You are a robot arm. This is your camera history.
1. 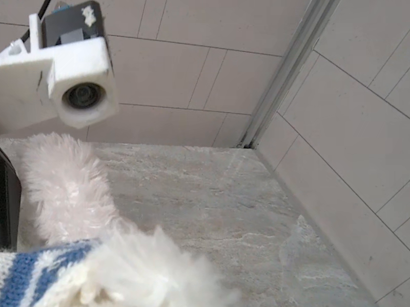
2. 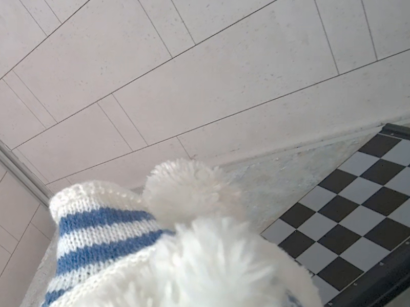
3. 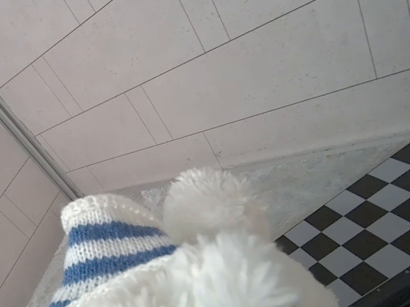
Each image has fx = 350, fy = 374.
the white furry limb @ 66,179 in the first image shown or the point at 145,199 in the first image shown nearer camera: the white furry limb @ 66,179 in the first image shown
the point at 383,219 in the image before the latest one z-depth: 16.6 inches
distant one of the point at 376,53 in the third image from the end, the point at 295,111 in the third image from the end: the point at 295,111 in the third image from the end
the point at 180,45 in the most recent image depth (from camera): 22.9 inches
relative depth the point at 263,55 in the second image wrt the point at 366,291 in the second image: 7.0 inches
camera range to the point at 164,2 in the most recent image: 21.5 inches
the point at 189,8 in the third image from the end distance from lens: 27.9 inches
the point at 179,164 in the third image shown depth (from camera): 29.1 inches
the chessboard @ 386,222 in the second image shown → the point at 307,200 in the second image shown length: 3.1 inches
